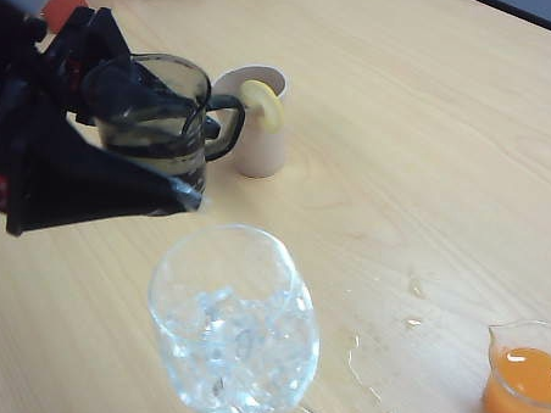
In this photo, of pixel <310, 33> and the smoky measuring cup at <156, 112>, the one closer to the camera is the smoky measuring cup at <156, 112>.
As far as I can tell, pixel <515, 374> is 36 cm from the camera.
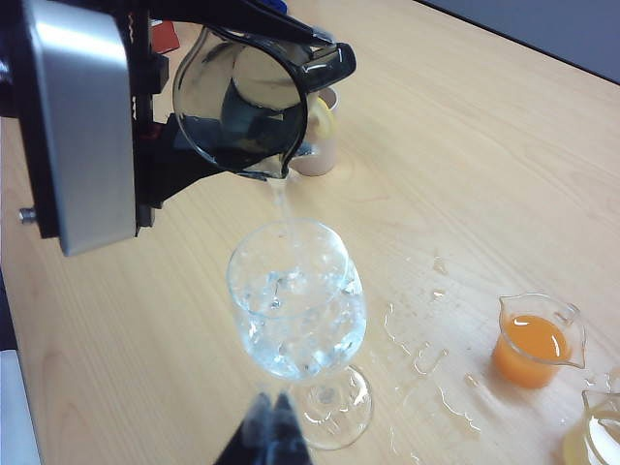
In this photo, of the tipped measuring cup at <237, 102> and pixel <72, 225>, the one closer to the camera is pixel <72, 225>.
As far as I can tell, pixel <138, 152> is 21 cm from the camera.
